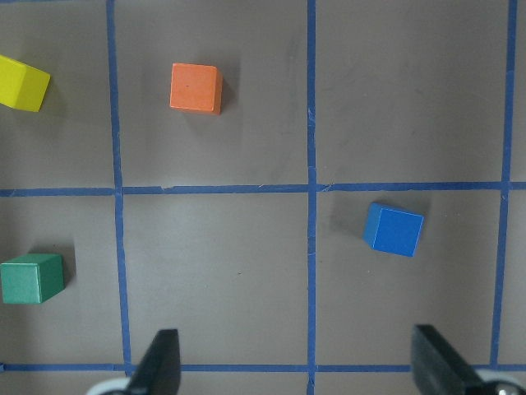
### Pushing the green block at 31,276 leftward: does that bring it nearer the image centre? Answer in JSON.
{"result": "no"}

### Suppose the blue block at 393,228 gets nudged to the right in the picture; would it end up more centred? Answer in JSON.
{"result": "no"}

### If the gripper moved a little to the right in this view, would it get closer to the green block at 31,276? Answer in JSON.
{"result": "no"}

